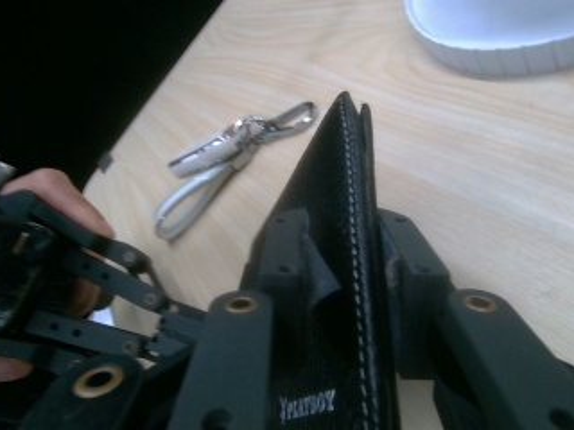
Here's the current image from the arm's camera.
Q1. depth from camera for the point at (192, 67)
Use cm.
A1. 44.2 centimeters.

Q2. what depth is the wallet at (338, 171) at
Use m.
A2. 0.109 meters.

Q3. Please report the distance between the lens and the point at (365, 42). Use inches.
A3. 9.7 inches.

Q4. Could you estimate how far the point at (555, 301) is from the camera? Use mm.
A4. 116 millimeters.

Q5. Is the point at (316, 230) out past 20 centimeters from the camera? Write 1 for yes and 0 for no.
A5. 0

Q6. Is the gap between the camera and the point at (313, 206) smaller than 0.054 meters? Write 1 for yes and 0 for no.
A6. 0

